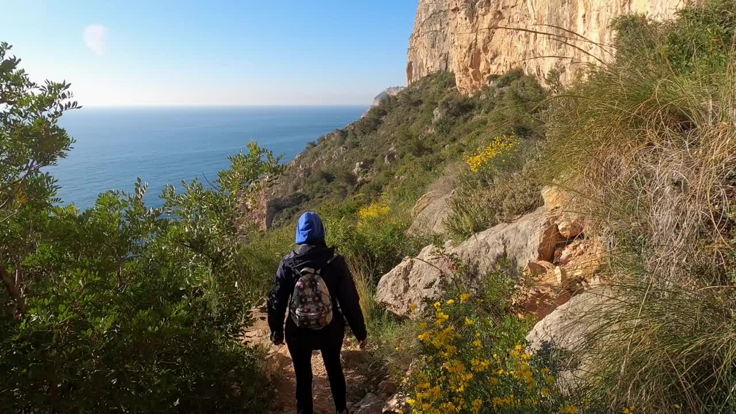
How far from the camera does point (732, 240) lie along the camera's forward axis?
5.35 feet

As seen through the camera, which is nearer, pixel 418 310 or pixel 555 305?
pixel 555 305

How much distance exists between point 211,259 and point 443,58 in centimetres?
5275

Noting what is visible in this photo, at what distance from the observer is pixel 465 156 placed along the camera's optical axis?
8648 millimetres

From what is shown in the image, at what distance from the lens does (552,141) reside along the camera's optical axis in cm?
313

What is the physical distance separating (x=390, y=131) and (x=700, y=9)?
35.8 meters

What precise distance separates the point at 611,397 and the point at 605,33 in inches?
396

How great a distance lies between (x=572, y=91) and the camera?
3.02 metres

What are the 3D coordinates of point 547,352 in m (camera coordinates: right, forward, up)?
(0.95, 2.04, -0.77)

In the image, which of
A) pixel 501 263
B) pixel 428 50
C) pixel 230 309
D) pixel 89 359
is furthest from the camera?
pixel 428 50

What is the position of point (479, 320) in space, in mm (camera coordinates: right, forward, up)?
(719, 2486, -730)

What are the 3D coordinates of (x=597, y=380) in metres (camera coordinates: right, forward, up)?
(0.99, 1.68, -0.75)

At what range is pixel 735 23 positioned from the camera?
8.58 feet

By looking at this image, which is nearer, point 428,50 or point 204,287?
point 204,287

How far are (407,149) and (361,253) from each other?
2403 centimetres

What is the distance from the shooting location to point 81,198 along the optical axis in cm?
2600

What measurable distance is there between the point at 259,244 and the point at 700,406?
630 centimetres

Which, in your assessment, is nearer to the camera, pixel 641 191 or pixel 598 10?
pixel 641 191

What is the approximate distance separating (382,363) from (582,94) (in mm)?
2785

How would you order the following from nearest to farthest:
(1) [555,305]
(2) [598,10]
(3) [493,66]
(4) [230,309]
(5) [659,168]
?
(5) [659,168] < (4) [230,309] < (1) [555,305] < (2) [598,10] < (3) [493,66]

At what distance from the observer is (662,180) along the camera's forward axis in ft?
6.36

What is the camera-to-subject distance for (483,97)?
29.2 metres

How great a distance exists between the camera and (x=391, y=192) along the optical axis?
1576cm
